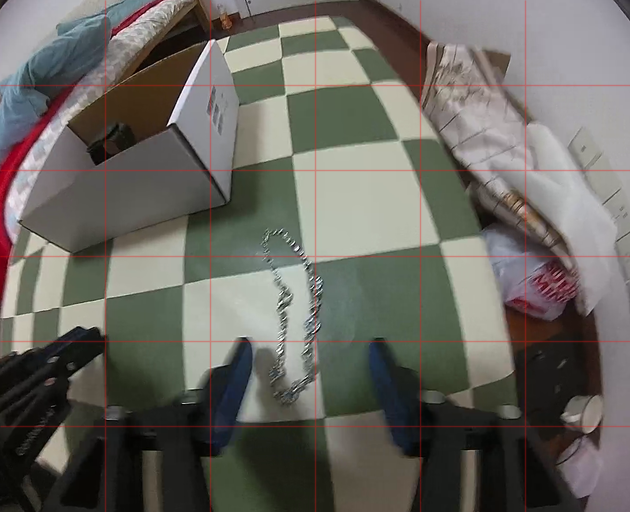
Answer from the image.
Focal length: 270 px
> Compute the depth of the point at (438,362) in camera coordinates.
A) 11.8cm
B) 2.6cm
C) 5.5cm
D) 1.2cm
A
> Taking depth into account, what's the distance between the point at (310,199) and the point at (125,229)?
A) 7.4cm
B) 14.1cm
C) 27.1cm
B
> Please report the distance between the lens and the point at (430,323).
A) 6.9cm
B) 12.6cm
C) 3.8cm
B
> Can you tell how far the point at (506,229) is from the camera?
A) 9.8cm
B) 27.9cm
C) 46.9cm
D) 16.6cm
C
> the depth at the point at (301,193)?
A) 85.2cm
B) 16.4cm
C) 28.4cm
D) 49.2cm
B
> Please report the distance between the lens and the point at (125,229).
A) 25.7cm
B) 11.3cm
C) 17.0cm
C
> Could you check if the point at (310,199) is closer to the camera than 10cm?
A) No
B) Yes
A
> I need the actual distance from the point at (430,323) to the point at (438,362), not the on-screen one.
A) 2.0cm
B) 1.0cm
A
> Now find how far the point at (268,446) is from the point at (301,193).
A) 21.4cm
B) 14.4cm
B
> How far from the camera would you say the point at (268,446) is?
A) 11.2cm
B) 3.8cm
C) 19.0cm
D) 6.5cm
A
